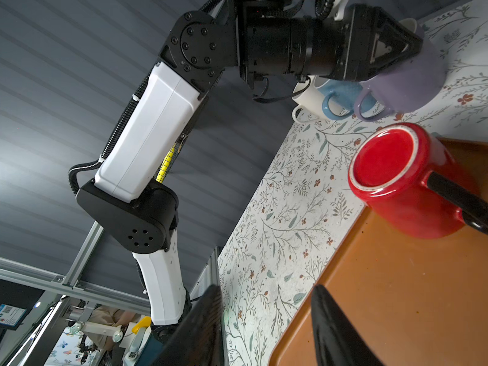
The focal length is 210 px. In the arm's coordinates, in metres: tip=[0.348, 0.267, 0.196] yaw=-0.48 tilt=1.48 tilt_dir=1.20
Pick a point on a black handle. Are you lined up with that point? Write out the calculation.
Black handle: pixel (466, 205)
Going straight down, the gripper lands: below the picture
Error right in the picture ≈ 0.086 m
Error up in the picture ≈ 0.065 m
Picture right, in the arm's axes = (cos(yaw), sin(yaw)) = (cos(-0.48), sin(-0.48)) = (0.887, -0.462)
Picture up, in the arm's axes = (-sin(yaw), cos(yaw)) = (0.462, 0.887)
Move = error right × picture right + error up × picture up = 0.086 × (0.887, -0.462) + 0.065 × (0.462, 0.887) = (0.106, 0.018) m
New position = tip + move = (0.348, 0.267) + (0.106, 0.018) = (0.454, 0.285) m
Distance to move = √(0.106² + 0.018²) = 0.108 m
Lined up (within 0.02 m)? 0.108 ≥ 0.02, so no
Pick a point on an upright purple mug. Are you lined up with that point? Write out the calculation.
Upright purple mug: pixel (406, 84)
Going straight down, the gripper lands: below the picture
Error right in the picture ≈ 0.143 m
Error up in the picture ≈ 0.240 m
Picture right, in the arm's axes = (cos(yaw), sin(yaw)) = (cos(-0.48), sin(-0.48)) = (0.887, -0.462)
Picture up, in the arm's axes = (-sin(yaw), cos(yaw)) = (0.462, 0.887)
Move = error right × picture right + error up × picture up = 0.143 × (0.887, -0.462) + 0.240 × (0.462, 0.887) = (0.238, 0.147) m
New position = tip + move = (0.348, 0.267) + (0.238, 0.147) = (0.586, 0.414) m
Distance to move = √(0.238² + 0.147²) = 0.280 m
Lined up (within 0.02 m)? 0.280 ≥ 0.02, so no
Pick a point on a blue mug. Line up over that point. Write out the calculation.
Blue mug: pixel (336, 93)
Going straight down, the gripper lands: below the picture
Error right in the picture ≈ 0.079 m
Error up in the picture ≈ 0.325 m
Picture right, in the arm's axes = (cos(yaw), sin(yaw)) = (cos(-0.48), sin(-0.48)) = (0.887, -0.462)
Picture up, in the arm's axes = (-sin(yaw), cos(yaw)) = (0.462, 0.887)
Move = error right × picture right + error up × picture up = 0.079 × (0.887, -0.462) + 0.325 × (0.462, 0.887) = (0.220, 0.252) m
New position = tip + move = (0.348, 0.267) + (0.220, 0.252) = (0.568, 0.519) m
Distance to move = √(0.220² + 0.252²) = 0.335 m
Lined up before moving (within 0.02 m)? 0.335 ≥ 0.02, so no
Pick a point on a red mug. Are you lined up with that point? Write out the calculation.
Red mug: pixel (406, 185)
Going straight down, the gripper lands: below the picture
Error right in the picture ≈ 0.067 m
Error up in the picture ≈ 0.087 m
Picture right, in the arm's axes = (cos(yaw), sin(yaw)) = (cos(-0.48), sin(-0.48)) = (0.887, -0.462)
Picture up, in the arm's axes = (-sin(yaw), cos(yaw)) = (0.462, 0.887)
Move = error right × picture right + error up × picture up = 0.067 × (0.887, -0.462) + 0.087 × (0.462, 0.887) = (0.100, 0.046) m
New position = tip + move = (0.348, 0.267) + (0.100, 0.046) = (0.448, 0.313) m
Distance to move = √(0.100² + 0.046²) = 0.110 m
Lined up (within 0.02 m)? 0.110 ≥ 0.02, so no
